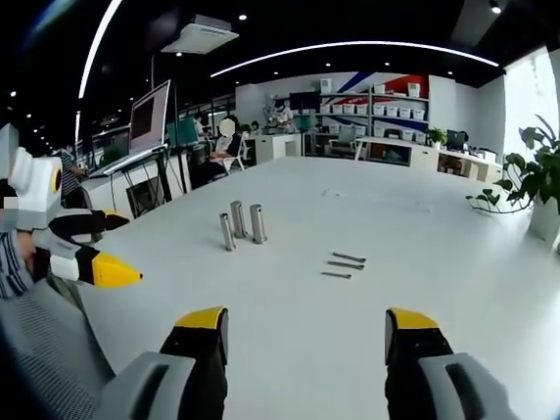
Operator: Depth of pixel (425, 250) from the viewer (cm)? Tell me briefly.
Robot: Pixel (425, 250) appears at a camera distance of 28.1 centimetres.
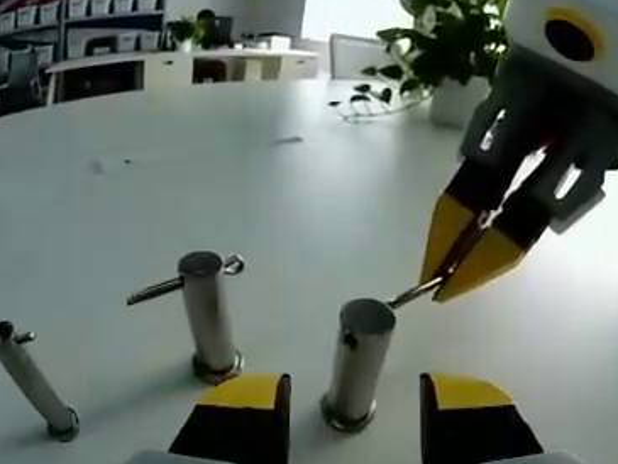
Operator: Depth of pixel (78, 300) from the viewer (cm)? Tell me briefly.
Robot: Pixel (78, 300) appears at a camera distance of 19.5 centimetres.
